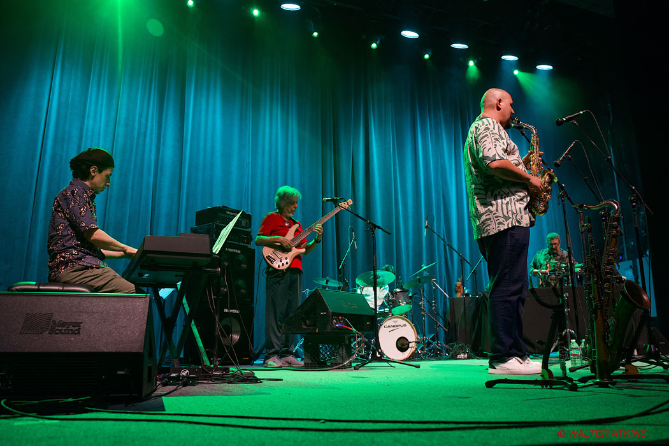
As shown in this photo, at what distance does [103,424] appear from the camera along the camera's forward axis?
1.36 metres

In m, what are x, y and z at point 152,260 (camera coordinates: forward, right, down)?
(2.34, -0.89, 0.18)

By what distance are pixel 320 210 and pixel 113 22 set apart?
363cm

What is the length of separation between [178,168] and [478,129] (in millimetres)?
4293

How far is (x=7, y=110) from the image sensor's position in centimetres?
532

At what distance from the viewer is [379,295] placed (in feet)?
20.4

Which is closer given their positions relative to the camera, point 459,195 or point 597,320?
point 597,320

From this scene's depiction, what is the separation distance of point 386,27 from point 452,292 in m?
4.34

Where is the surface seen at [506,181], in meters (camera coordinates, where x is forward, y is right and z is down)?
(2.94, 1.06, -0.26)

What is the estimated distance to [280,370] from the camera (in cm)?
390

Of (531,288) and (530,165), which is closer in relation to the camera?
(530,165)

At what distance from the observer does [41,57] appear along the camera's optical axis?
560 centimetres

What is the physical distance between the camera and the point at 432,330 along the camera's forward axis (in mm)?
6961

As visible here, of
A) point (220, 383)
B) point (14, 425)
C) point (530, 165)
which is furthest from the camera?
point (530, 165)

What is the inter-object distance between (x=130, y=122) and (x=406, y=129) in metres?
4.21

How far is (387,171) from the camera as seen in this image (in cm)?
750

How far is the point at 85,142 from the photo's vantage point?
564cm

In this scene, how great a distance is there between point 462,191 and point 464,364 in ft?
13.5

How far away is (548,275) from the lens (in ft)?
20.4

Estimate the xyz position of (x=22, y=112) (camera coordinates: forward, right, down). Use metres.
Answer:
(5.39, -3.52, -1.25)

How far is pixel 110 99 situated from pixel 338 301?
3.98 m

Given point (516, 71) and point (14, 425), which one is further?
point (516, 71)

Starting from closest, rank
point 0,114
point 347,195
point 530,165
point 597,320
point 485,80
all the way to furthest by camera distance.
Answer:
1. point 597,320
2. point 530,165
3. point 0,114
4. point 347,195
5. point 485,80
